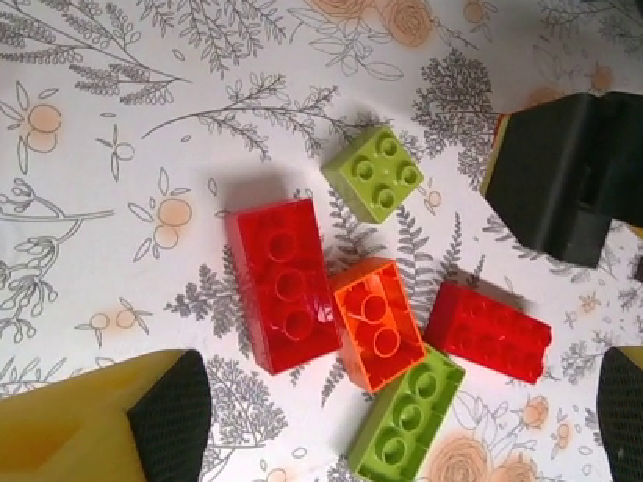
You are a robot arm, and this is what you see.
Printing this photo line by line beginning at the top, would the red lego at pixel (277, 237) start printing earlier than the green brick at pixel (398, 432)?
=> yes
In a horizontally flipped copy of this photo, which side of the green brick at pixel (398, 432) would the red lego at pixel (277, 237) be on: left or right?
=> right
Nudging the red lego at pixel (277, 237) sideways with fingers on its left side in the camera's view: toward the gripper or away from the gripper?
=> toward the gripper
